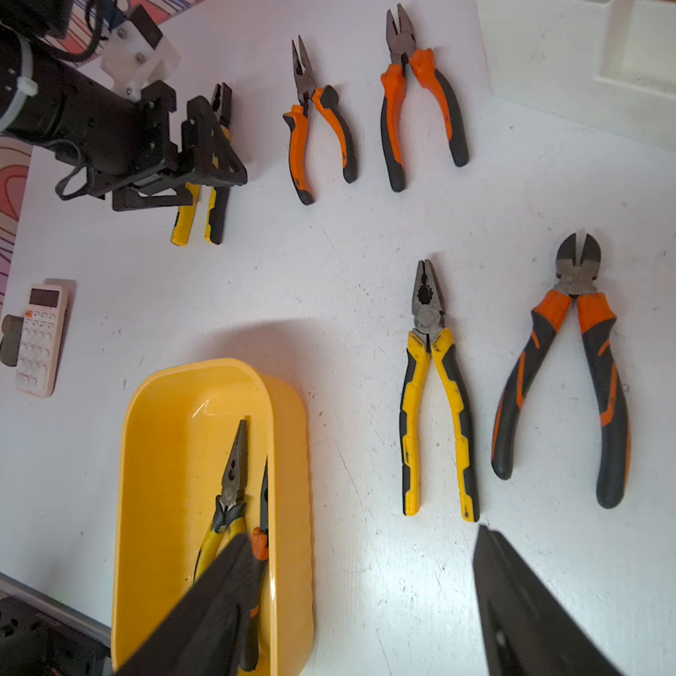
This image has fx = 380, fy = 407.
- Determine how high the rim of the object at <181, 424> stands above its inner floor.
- 59 mm
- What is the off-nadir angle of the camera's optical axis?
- 31 degrees
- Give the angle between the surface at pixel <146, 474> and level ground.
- 81 degrees
